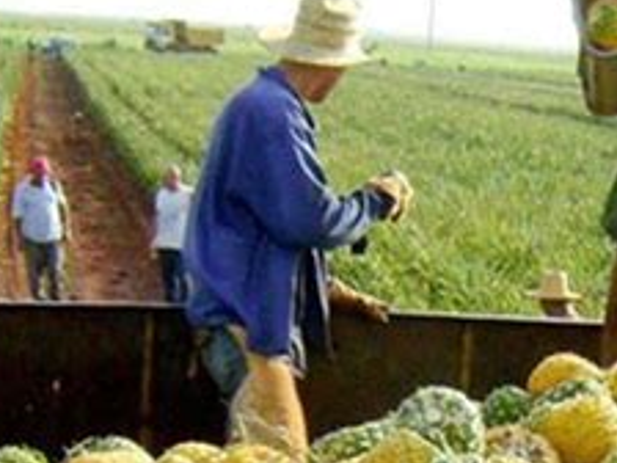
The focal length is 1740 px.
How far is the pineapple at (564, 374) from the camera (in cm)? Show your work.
Endpoints: (526, 388), (603, 372)
Real size ≈ 19.8 cm
Size in pixels = √((603 - 526)² + (388 - 372)²) = 79 px
Depth = focal length · real size / size in pixels = 1740 · 19.8 / 79 = 436.1 cm
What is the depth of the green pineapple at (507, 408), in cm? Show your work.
Endpoints: (481, 404), (532, 404)
Real size ≈ 12.3 cm
Size in pixels = 532 - 481 = 51 px
Depth = focal length · real size / size in pixels = 1740 · 12.3 / 51 = 419.6 cm
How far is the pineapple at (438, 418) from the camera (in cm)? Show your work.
Endpoints: (399, 403), (485, 445)
Real size ≈ 20.1 cm
Size in pixels = √((485 - 399)² + (445 - 403)²) = 96 px
Depth = focal length · real size / size in pixels = 1740 · 20.1 / 96 = 364.3 cm
